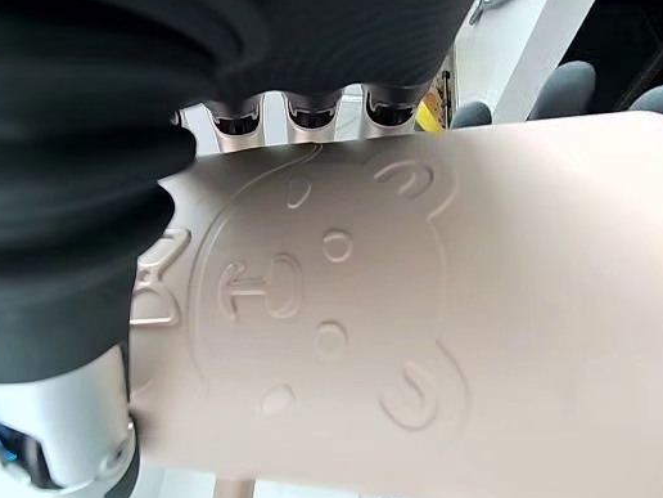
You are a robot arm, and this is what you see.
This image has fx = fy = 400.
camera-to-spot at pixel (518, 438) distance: 76 mm
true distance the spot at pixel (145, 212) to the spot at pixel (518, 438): 75 mm
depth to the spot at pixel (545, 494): 78 mm
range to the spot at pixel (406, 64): 83 mm
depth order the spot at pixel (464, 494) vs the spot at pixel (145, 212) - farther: the spot at pixel (464, 494)
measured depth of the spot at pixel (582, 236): 77 mm
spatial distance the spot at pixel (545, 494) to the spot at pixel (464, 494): 14 mm
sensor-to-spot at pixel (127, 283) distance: 63 mm
